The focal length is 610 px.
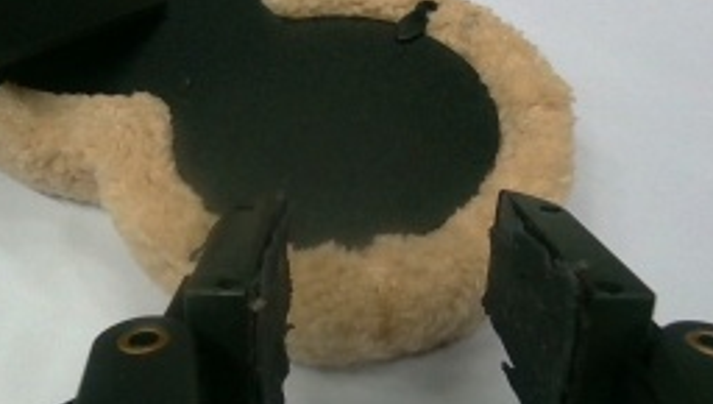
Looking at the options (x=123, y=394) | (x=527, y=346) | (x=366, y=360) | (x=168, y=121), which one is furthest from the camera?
(x=168, y=121)

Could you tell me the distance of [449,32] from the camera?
18.8 centimetres

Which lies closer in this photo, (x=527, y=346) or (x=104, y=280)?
(x=527, y=346)

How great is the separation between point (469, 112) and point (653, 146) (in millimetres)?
74

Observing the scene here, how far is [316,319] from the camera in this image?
0.130 m

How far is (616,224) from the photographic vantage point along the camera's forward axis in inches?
7.19

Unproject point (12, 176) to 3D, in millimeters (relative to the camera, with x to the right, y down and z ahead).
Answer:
(-98, -7, 167)

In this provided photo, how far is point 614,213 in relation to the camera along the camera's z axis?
0.185 m

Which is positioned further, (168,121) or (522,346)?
(168,121)

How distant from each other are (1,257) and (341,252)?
0.101 metres

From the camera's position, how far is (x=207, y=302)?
0.073 metres

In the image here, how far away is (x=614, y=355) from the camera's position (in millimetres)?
74

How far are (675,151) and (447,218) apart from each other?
0.327 ft

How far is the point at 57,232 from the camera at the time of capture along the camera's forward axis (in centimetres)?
17.3

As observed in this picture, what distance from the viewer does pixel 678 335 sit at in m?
0.071

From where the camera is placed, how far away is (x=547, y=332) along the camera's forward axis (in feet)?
0.270

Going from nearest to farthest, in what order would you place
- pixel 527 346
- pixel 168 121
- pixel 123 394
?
pixel 123 394
pixel 527 346
pixel 168 121

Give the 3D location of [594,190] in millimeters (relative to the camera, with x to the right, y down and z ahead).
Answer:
(73, -3, 190)

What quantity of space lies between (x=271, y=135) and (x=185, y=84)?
0.033 meters

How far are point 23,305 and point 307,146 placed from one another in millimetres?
88

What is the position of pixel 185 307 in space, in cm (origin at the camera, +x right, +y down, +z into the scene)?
(-2.1, 1.3, 7.4)

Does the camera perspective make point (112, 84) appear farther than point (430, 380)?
Yes

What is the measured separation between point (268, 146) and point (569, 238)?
0.094 m
